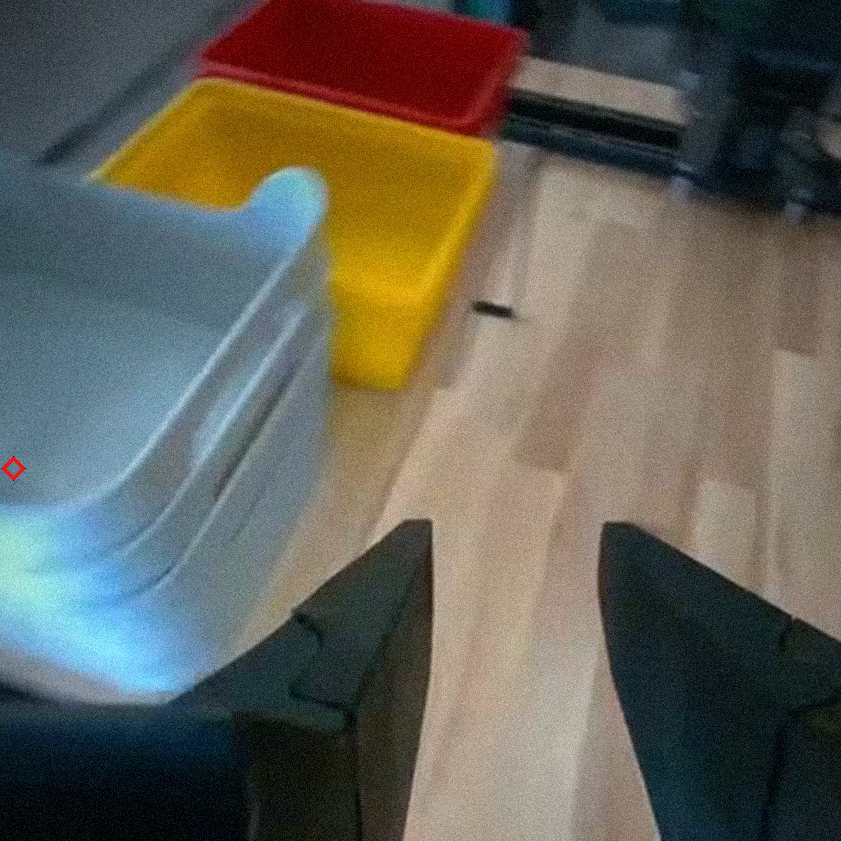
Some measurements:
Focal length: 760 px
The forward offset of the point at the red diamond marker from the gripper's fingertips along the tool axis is 18cm.
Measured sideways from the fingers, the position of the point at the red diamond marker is 19cm left.
